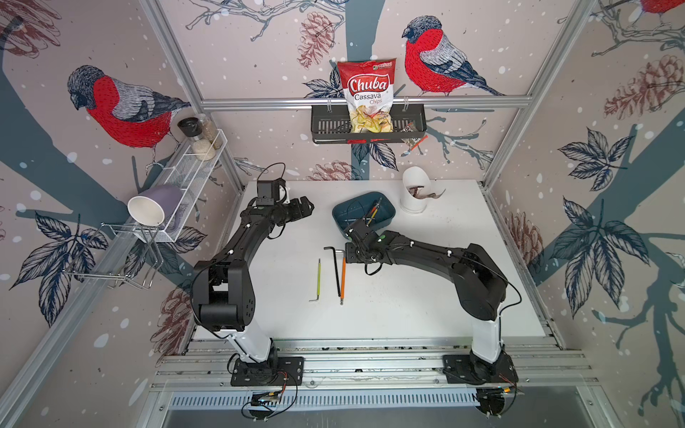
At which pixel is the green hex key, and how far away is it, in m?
(319, 266), 0.964 m
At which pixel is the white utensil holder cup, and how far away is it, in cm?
(416, 181), 107.6 cm
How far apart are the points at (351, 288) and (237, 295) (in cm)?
50.5
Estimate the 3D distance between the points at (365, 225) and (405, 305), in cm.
34.8
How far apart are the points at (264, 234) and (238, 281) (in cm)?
17.7
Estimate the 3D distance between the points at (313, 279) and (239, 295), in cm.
47.9
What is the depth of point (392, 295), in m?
0.897
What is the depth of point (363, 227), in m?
0.720
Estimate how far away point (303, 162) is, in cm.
119.4
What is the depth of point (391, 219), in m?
1.068
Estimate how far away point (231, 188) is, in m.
1.239
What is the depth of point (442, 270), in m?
0.536
